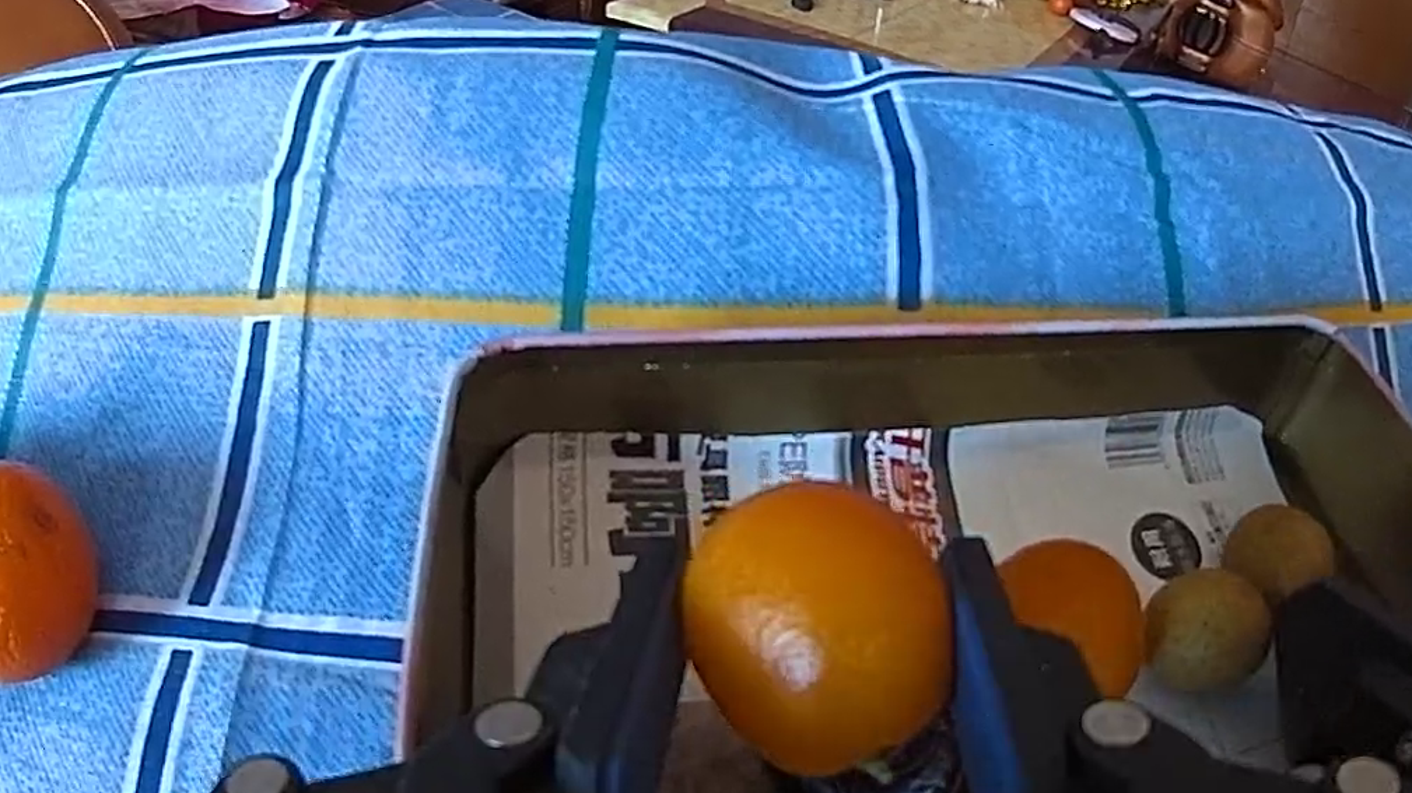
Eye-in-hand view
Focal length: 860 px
### To find the large orange located at (817,617) in the image after spotting the smaller orange located at (1065,586), should I look right or left?
(A) right (B) left
(B)

### From the camera's view, to catch the smaller orange located at (1065,586) before it topples sideways into the large orange located at (817,617), put the support on its left or right side?
(A) left (B) right
(A)

### With two side-by-side cameras at this spot, which would have the bigger pixel offset between views: the large orange located at (817,617) or the smaller orange located at (1065,586)?
(A) the large orange (B) the smaller orange
(A)

### If the arm reached for the image centre instead of the blue checked cloth located at (203,277), which way would it need to shift to reach the blue checked cloth located at (203,277), right or left?
(A) right (B) left
(B)

